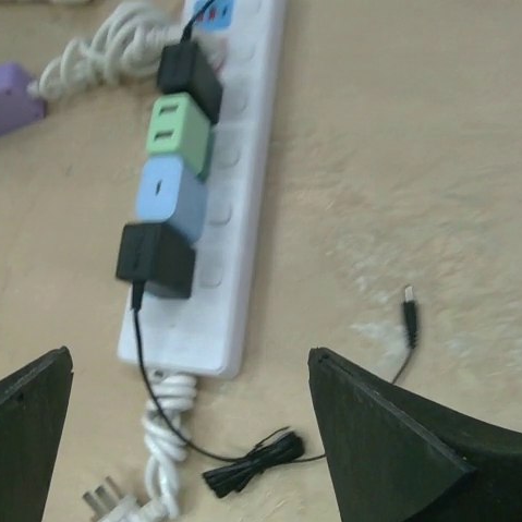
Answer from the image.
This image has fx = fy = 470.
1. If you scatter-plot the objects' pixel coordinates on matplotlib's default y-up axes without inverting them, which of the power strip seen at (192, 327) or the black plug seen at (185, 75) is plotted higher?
The power strip.
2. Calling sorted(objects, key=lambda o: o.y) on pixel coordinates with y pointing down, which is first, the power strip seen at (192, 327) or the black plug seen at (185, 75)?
The black plug.
